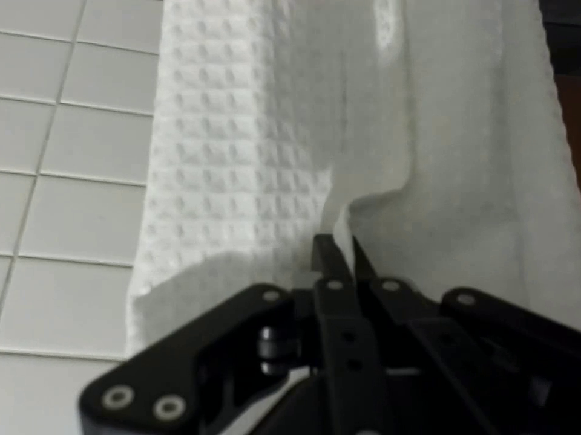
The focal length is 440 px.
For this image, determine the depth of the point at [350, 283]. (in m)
Approximately 0.13 meters.
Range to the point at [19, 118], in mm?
Its depth is about 422 millimeters.
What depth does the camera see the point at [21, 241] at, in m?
Somewhere near 0.39 meters.
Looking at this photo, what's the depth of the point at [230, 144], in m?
Somewhere near 0.17 meters.
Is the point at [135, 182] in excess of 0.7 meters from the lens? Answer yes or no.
No
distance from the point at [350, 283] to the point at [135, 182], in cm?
34 centimeters or so.
